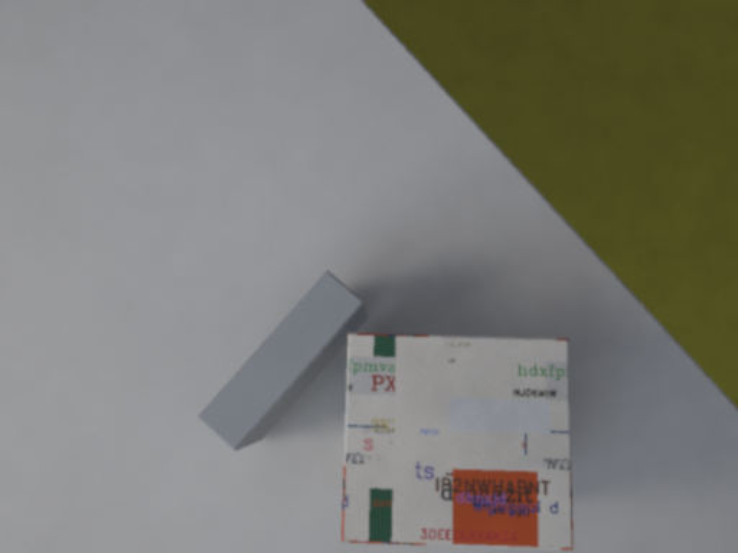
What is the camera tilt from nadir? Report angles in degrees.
10 degrees.
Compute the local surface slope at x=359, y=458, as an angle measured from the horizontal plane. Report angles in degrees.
0 degrees.
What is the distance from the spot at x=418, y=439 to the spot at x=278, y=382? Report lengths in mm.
68 millimetres.
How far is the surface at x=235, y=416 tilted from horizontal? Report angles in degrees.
0 degrees.
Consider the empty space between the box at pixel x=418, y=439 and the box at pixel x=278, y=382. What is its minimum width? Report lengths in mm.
6 millimetres.
